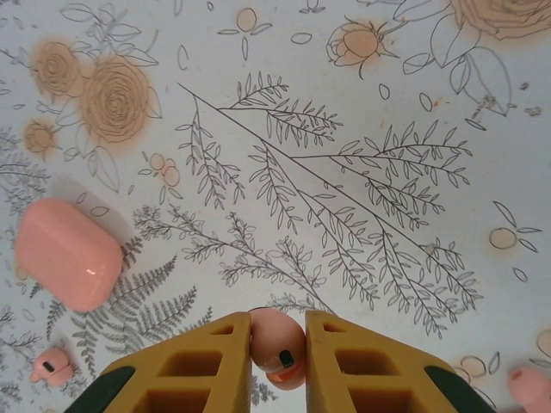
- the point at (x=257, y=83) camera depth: 144 mm.
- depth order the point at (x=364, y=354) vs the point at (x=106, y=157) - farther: The point at (x=106, y=157).
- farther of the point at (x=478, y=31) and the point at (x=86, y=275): The point at (x=86, y=275).
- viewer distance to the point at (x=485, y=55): 117 mm.
